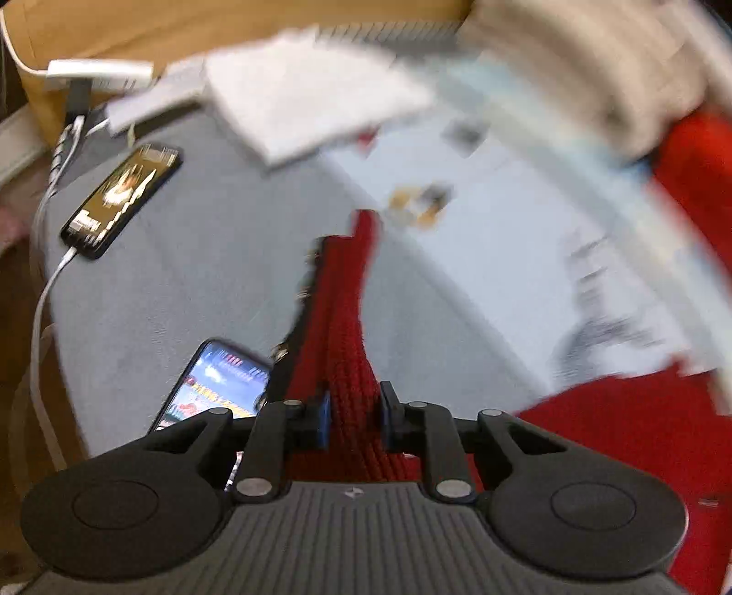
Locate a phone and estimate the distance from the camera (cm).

x=121, y=199, 30.0 centimeters

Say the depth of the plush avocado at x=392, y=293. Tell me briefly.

I don't see any plush avocado in this image.

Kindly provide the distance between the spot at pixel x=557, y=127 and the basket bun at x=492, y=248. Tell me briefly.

The camera can't see the basket bun from here.

